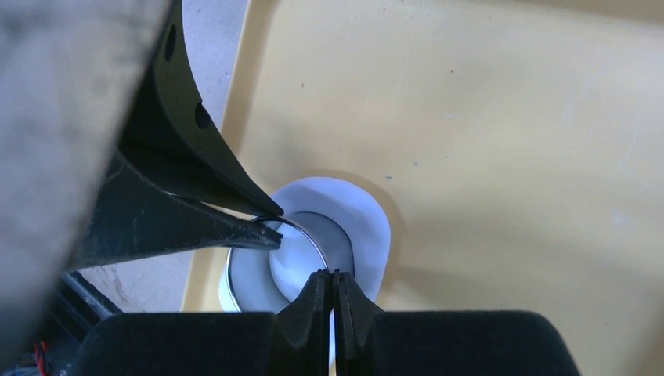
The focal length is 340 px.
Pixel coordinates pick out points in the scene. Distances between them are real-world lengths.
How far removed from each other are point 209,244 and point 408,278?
9.7 cm

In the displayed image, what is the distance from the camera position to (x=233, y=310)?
22.1 centimetres

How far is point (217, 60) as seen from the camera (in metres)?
0.199

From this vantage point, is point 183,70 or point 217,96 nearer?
point 183,70

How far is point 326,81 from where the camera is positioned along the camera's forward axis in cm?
16.8

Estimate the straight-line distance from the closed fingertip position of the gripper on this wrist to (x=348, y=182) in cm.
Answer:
3.8

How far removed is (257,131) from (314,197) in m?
0.054

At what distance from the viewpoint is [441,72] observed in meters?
0.143

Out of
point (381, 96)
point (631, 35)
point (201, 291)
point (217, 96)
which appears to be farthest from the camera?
point (201, 291)

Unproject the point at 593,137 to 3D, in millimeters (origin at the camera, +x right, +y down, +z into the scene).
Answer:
(94, -20, 123)

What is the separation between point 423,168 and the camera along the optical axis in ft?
0.502

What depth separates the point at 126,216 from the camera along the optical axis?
68 millimetres

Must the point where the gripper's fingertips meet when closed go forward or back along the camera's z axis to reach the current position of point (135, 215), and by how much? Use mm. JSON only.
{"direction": "back", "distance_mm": 77}

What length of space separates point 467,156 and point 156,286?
24.7cm

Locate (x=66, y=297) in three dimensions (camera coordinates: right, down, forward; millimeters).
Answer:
(-260, 100, 322)

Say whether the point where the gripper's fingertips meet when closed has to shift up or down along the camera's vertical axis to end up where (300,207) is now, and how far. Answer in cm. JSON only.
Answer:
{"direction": "up", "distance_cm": 1.9}

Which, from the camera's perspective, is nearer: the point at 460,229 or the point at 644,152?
the point at 644,152

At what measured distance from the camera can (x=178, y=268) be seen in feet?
0.814

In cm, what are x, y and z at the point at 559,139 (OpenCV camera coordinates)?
(8.4, -2.0, 12.8)

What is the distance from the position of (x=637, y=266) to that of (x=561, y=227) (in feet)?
0.091

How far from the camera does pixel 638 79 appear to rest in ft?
0.378

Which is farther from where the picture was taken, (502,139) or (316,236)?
(316,236)

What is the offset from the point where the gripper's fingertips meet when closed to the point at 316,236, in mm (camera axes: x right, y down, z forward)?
(-8, -6, 13)

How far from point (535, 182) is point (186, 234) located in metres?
0.128

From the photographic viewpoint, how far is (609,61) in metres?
0.118

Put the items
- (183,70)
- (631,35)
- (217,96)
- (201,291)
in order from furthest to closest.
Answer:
(201,291) → (217,96) → (631,35) → (183,70)
